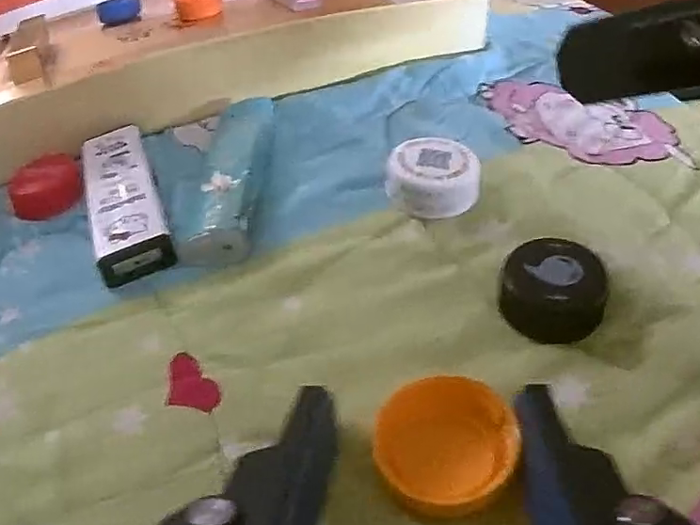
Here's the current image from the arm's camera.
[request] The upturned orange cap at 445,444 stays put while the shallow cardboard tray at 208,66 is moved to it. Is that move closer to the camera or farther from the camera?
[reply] Closer
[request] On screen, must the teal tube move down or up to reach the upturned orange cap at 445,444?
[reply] Down
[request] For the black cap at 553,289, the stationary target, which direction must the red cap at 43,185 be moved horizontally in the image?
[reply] Right
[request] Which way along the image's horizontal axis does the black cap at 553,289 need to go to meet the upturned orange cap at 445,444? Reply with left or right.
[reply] Left
